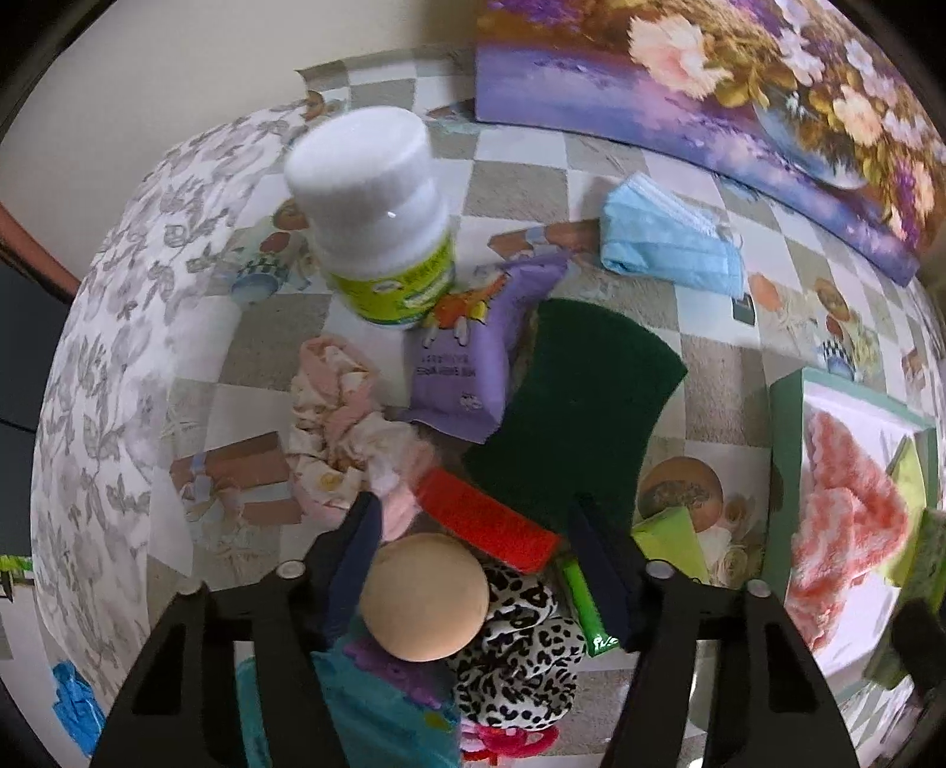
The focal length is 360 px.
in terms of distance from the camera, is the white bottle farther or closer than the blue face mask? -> closer
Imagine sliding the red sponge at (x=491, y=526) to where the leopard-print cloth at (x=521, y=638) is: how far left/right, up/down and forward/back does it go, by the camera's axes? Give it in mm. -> 13 to the right, 50 down and 7 forward
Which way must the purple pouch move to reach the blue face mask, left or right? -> right
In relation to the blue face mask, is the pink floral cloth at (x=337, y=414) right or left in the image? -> left
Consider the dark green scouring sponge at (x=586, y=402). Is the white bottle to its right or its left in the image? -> left
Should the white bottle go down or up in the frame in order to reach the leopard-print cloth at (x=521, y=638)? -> down
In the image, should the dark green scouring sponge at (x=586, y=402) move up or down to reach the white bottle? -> up
